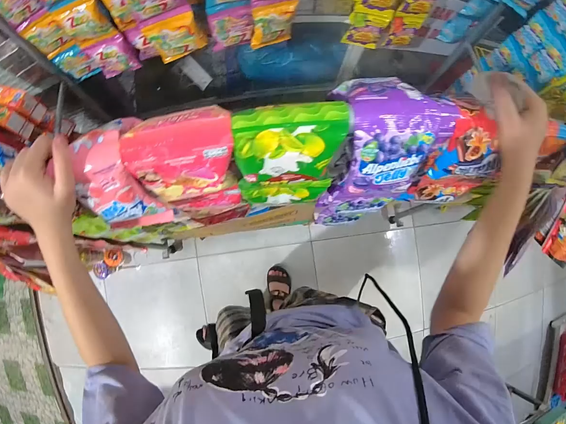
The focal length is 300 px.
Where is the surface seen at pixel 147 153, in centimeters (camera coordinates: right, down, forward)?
(-10.4, -4.8, 20.9)

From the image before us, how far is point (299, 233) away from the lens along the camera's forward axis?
1.282 m

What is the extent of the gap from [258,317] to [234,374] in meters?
0.218

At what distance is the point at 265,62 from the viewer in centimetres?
82.4

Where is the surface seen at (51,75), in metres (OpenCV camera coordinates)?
(-0.551, -0.355, 0.493)

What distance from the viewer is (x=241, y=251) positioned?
1.251m

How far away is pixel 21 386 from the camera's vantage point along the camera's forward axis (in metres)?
1.037

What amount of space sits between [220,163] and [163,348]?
124.7 centimetres

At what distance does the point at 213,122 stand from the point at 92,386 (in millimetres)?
302

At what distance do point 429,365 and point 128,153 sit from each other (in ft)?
1.061

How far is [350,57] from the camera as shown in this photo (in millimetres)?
736

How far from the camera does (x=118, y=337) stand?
0.915 ft

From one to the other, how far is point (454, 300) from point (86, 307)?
0.401m

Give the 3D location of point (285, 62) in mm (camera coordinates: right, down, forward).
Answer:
(8, -458, 817)

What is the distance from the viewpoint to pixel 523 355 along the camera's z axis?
1198mm

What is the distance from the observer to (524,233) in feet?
1.356

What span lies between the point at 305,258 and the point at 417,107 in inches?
41.78

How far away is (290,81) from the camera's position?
84.5 cm

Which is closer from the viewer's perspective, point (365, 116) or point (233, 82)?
point (365, 116)
